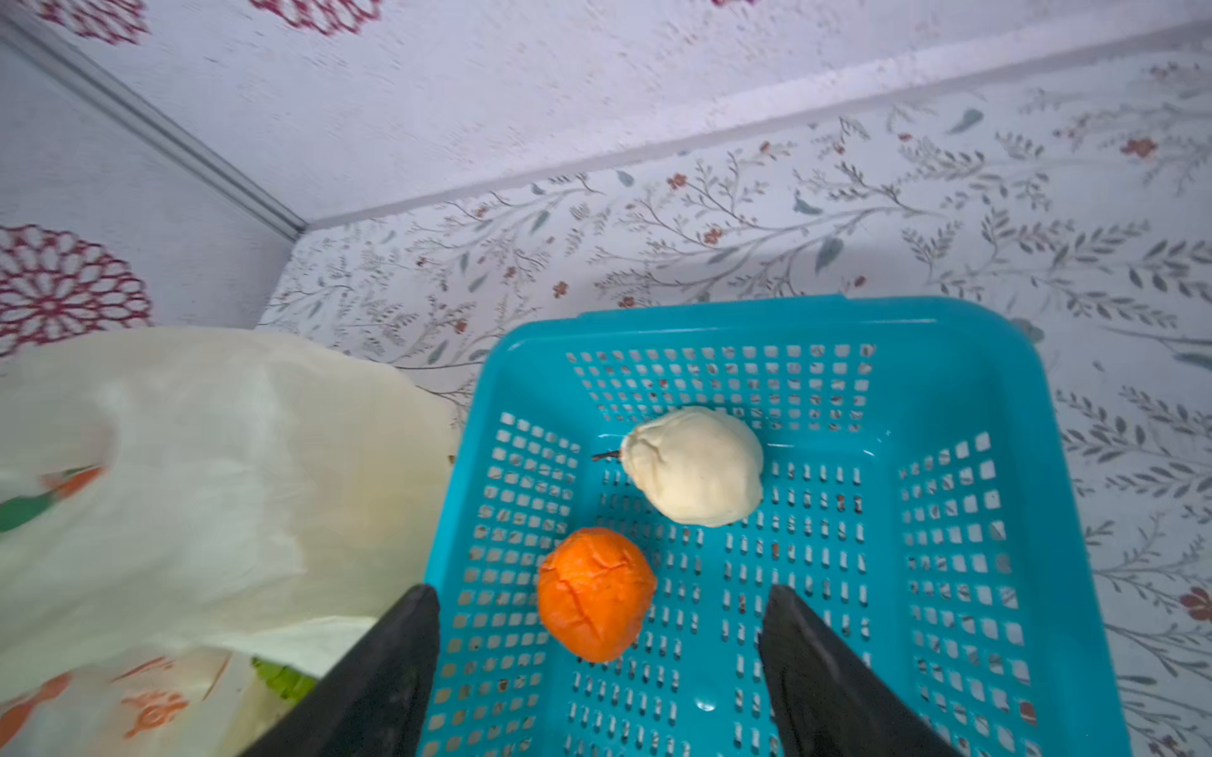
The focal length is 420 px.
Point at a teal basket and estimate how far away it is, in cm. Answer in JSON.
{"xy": [915, 518], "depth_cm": 21.4}
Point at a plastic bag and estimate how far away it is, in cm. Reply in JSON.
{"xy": [246, 532], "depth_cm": 18.5}
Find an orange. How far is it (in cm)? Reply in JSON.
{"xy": [595, 576], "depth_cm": 24.0}
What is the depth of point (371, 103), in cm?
48.5
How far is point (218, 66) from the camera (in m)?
0.48
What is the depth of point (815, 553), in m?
0.25
